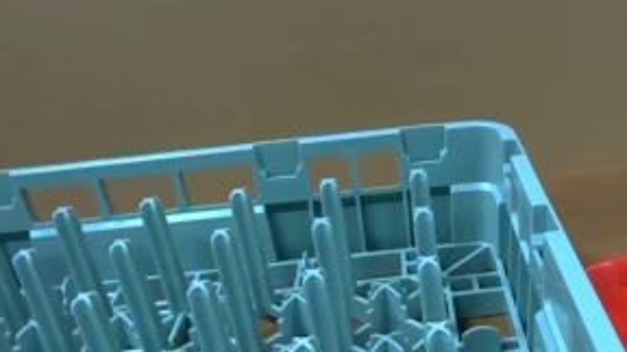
The 3D distance between pixel <408, 344> and pixel <149, 142> comes to 0.325 m.
Pixel <62, 222> lies at roughly 0.432 m from the camera.
Taking depth into account, pixel <127, 324> and pixel <525, 318> are 0.240 m apart.
